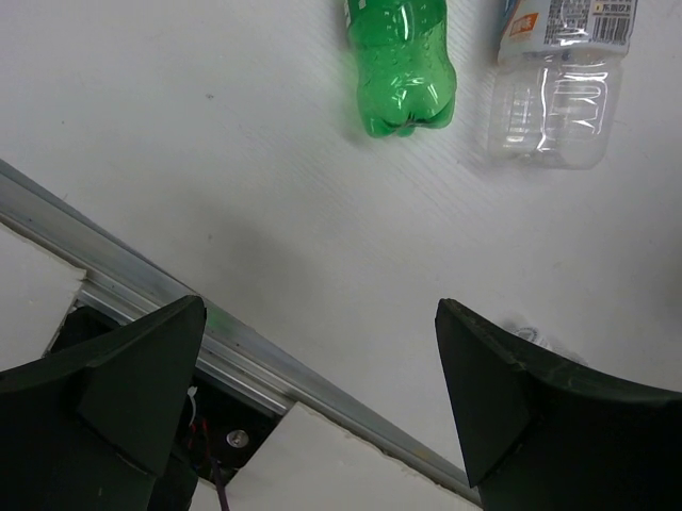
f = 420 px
Depth reading at point (335,232) in mm? Number only. -> 331
Depth reading at point (348,475) in mm? Number only. -> 400
Depth reading at point (159,319) in mm? Number only. -> 117
